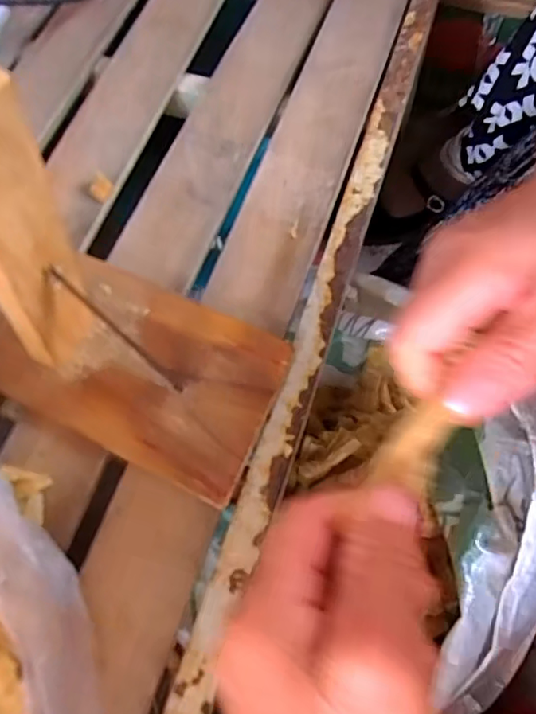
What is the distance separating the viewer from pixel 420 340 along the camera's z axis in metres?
0.206

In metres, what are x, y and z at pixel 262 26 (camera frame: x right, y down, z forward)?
(-0.005, -0.278, 0.472)

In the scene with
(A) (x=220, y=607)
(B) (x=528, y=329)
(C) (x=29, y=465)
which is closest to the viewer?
(B) (x=528, y=329)

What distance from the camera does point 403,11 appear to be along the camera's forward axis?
0.472 meters

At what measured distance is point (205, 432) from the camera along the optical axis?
310mm

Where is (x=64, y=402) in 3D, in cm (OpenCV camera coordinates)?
(-11.6, 2.6, 31.8)

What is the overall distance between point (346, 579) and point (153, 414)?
0.573ft

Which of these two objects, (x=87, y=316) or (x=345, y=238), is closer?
(x=87, y=316)

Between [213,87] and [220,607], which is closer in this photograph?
[220,607]

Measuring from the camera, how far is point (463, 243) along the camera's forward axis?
203 mm

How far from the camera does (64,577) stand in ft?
0.905

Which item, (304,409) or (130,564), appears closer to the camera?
(130,564)

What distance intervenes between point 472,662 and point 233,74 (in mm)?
455

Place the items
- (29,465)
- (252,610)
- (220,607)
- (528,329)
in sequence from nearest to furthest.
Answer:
(252,610) < (528,329) < (220,607) < (29,465)

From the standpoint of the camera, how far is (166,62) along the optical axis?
1.542ft

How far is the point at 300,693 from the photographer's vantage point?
0.144 meters

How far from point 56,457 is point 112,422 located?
3.7 cm

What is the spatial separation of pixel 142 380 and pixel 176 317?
45mm

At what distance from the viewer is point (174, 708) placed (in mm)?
267

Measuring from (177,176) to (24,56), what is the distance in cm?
20.6

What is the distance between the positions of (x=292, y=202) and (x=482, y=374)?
234 millimetres

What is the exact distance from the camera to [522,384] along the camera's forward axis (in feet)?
0.640

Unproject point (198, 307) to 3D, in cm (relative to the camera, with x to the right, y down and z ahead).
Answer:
(-4.3, -3.0, 34.3)
